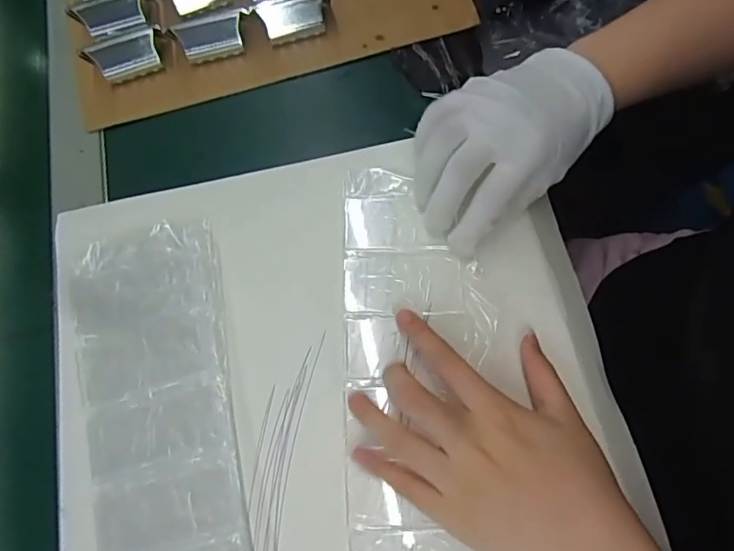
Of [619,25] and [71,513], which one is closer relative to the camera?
[71,513]

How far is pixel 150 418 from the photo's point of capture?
0.326m

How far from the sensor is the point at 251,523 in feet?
1.007

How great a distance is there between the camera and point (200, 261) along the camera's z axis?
1.185 ft

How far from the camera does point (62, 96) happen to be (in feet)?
1.407

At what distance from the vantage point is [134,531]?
0.300 m

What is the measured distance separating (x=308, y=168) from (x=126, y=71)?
0.177m

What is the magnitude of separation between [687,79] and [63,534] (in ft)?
1.645

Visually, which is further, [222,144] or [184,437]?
[222,144]

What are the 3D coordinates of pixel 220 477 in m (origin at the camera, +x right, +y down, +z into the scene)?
(-0.089, 0.123, 0.314)

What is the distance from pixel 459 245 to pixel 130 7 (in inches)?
13.28

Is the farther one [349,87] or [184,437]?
[349,87]

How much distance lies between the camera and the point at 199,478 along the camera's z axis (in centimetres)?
31.3

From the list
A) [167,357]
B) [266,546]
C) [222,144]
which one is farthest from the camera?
[222,144]

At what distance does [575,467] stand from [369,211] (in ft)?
0.688

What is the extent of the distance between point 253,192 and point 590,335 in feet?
0.862

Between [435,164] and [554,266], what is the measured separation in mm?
114

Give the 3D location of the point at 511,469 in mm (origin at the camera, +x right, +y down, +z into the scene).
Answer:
(74, 99, 264)

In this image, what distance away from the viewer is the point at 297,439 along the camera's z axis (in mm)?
328

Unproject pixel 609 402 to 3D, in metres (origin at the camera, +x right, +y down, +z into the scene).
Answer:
(0.160, 0.084, 0.341)

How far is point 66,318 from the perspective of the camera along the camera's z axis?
0.346 metres

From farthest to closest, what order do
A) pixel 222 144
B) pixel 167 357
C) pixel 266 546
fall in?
pixel 222 144 → pixel 167 357 → pixel 266 546

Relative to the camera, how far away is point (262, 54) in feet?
1.406
